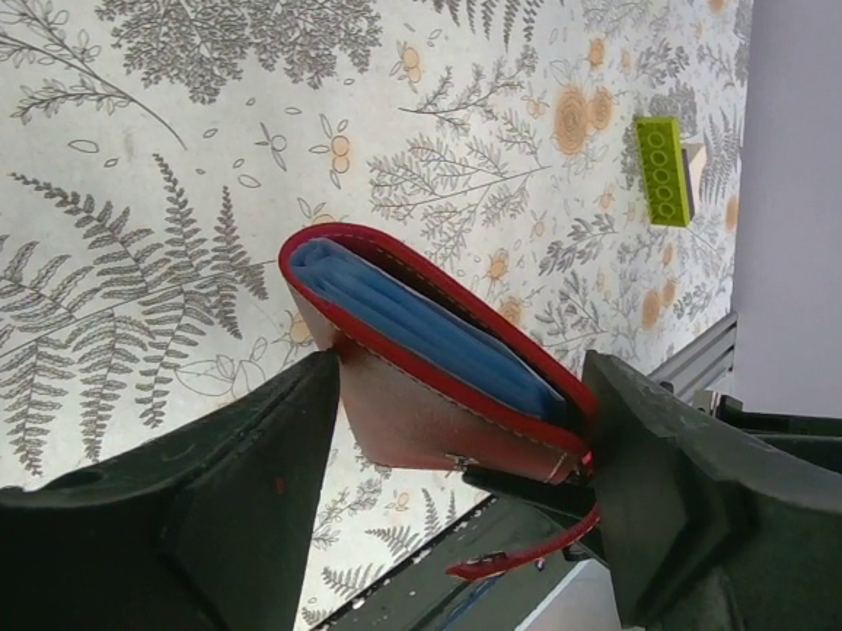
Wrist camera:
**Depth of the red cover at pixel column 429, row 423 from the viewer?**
5.7 inches

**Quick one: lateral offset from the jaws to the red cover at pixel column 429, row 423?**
0.3 inches left

